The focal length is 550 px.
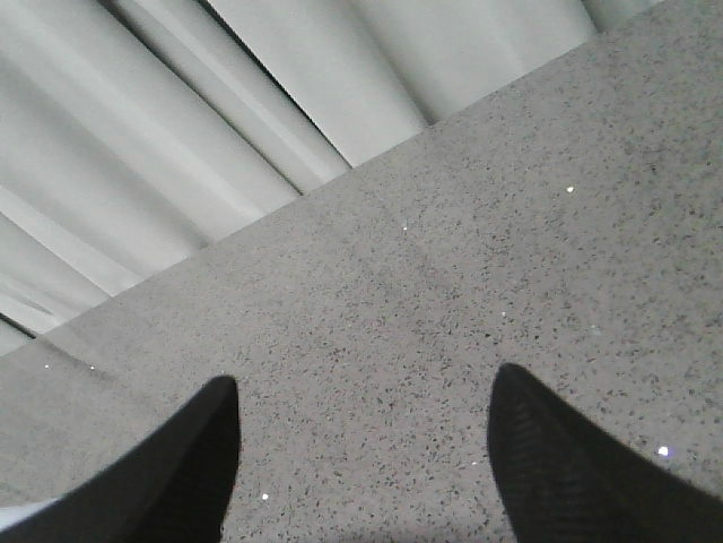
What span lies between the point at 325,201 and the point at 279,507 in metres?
0.321

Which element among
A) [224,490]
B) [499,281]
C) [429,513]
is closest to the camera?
[224,490]

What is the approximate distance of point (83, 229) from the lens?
0.707 m

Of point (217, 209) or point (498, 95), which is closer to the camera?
point (498, 95)

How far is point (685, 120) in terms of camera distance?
345 mm

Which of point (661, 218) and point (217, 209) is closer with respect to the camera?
point (661, 218)

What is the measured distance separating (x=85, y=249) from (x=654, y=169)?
0.679 metres

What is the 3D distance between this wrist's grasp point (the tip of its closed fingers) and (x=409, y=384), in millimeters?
233

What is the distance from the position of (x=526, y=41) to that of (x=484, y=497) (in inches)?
14.92

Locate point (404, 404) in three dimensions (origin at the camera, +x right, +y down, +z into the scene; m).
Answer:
(0.024, 0.087, 0.335)

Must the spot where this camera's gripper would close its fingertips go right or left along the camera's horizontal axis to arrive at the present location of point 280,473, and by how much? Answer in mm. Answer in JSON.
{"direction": "left", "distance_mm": 56}

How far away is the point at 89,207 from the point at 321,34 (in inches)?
14.99

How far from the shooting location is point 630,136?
36.5 centimetres

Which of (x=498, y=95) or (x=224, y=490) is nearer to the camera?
(x=224, y=490)

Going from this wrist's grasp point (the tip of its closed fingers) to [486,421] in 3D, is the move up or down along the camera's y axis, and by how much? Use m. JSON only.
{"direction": "down", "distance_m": 0.053}

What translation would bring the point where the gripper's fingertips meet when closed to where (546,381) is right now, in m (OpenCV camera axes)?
(0.092, 0.031, 0.169)

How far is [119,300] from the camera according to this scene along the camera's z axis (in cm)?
78.8

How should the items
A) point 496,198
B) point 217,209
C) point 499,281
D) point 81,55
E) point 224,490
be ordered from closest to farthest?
1. point 224,490
2. point 499,281
3. point 496,198
4. point 81,55
5. point 217,209

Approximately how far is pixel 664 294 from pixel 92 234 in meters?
0.664

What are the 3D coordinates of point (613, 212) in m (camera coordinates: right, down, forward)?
(0.148, -0.028, 0.332)

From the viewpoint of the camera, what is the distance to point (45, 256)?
0.771 meters

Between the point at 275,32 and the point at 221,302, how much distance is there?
271mm

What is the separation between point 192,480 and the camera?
8.5cm

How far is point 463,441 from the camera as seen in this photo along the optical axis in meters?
0.293

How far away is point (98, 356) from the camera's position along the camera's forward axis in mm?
695

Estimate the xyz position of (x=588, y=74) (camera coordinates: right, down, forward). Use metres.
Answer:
(0.176, -0.147, 0.441)

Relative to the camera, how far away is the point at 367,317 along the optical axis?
0.413 metres
